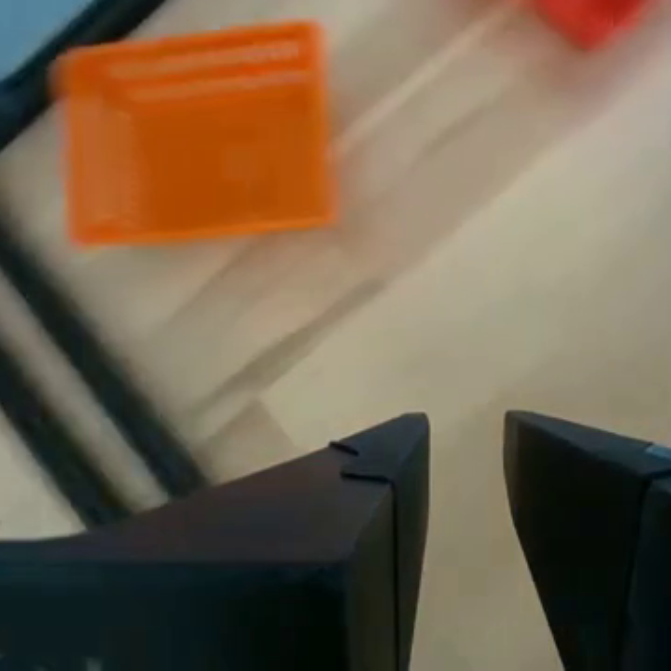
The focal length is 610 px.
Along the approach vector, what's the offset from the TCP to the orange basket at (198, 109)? 30.5 centimeters
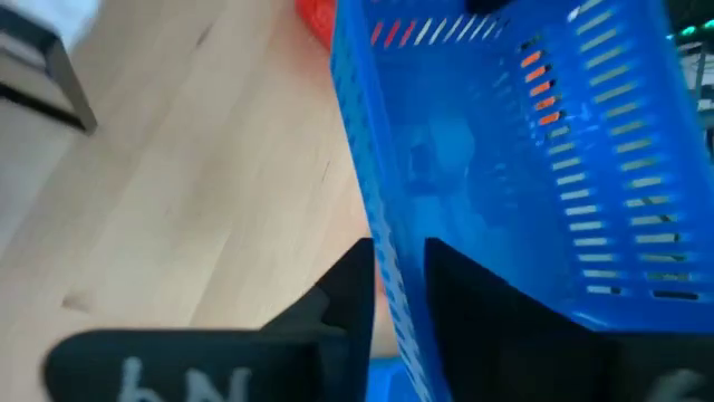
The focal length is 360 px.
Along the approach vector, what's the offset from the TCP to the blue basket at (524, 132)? 10.3 centimeters
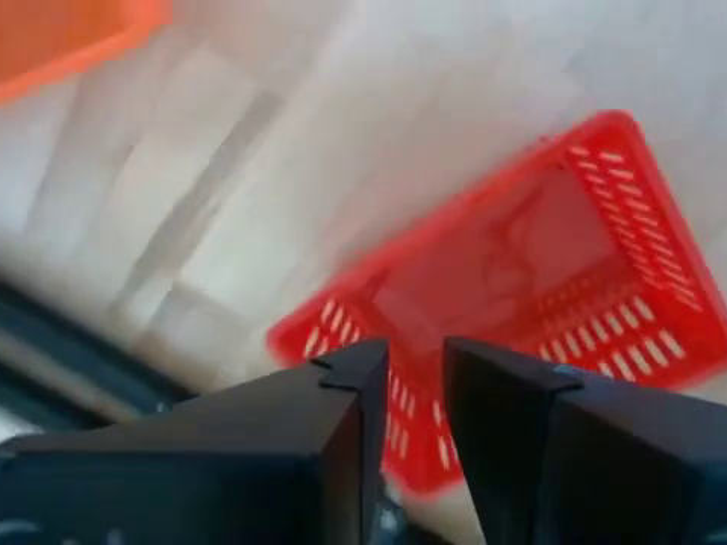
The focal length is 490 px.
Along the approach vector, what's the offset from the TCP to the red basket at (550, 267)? 12.2 centimeters
